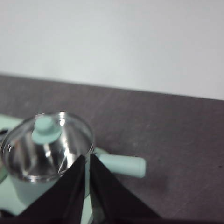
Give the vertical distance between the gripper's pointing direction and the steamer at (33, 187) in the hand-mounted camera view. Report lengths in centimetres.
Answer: down 14.3
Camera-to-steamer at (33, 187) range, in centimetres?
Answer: 30.9
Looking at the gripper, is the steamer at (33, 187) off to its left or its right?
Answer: left
